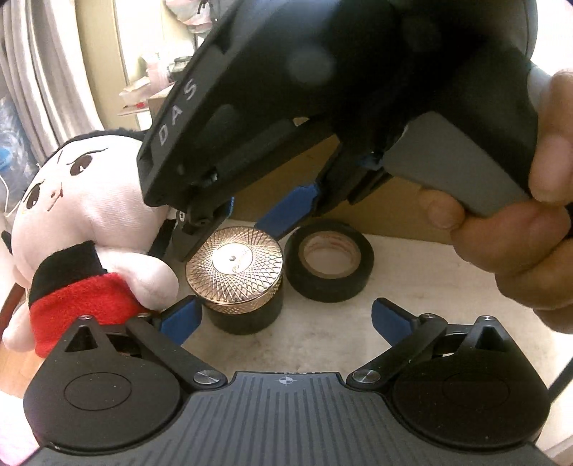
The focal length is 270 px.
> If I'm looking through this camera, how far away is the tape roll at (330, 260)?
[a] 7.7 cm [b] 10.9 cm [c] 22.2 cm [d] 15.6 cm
[c]
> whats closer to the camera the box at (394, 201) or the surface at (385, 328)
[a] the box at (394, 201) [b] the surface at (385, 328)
[b]
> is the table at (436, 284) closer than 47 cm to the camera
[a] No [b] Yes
[b]
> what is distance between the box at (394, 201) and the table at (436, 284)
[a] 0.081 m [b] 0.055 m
[a]
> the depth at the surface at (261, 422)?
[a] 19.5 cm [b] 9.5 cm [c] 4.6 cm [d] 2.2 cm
[c]
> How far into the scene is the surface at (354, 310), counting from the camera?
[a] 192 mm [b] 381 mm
[a]
